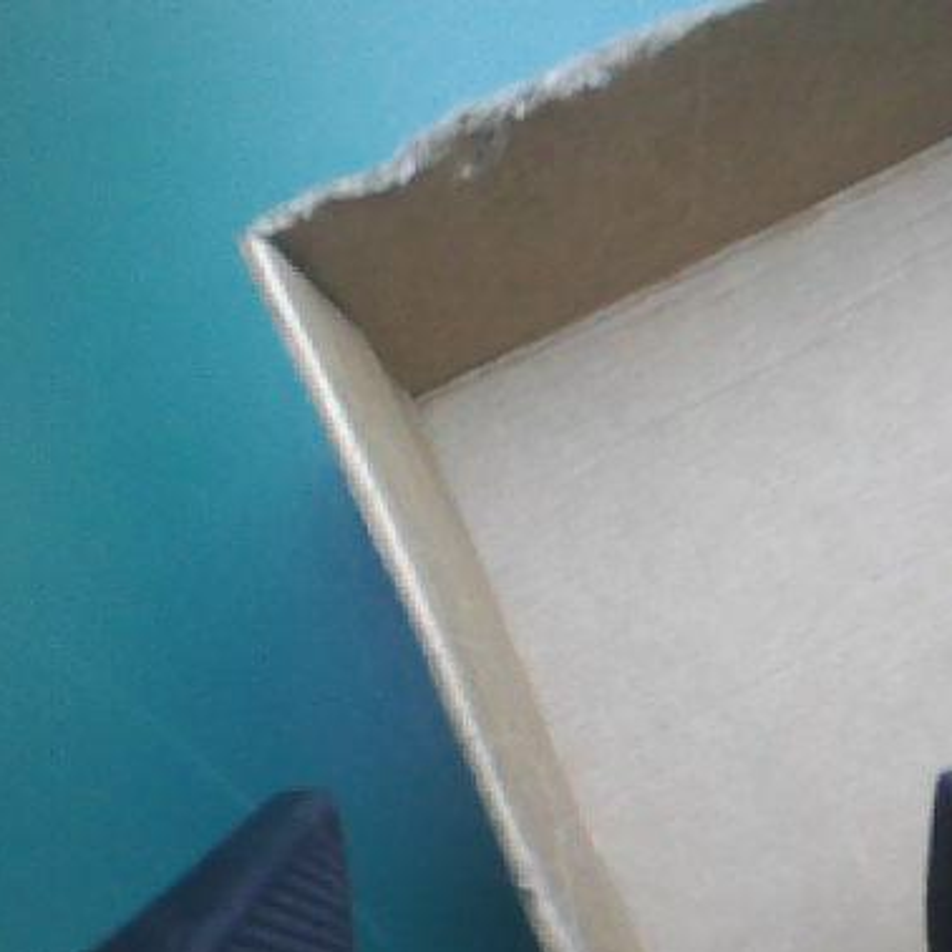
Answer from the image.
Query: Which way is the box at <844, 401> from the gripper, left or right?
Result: Right.
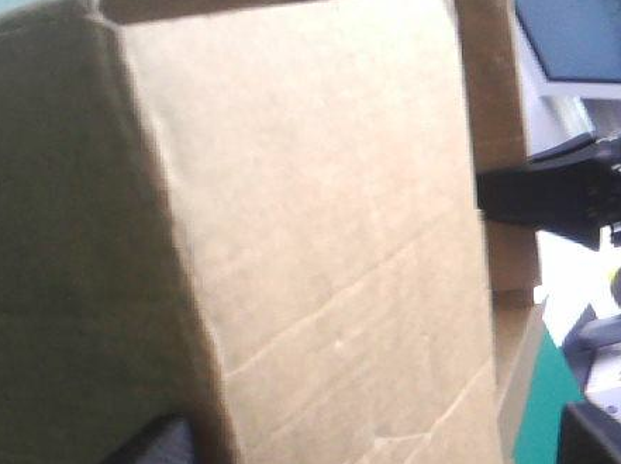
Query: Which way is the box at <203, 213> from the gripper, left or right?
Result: Left.
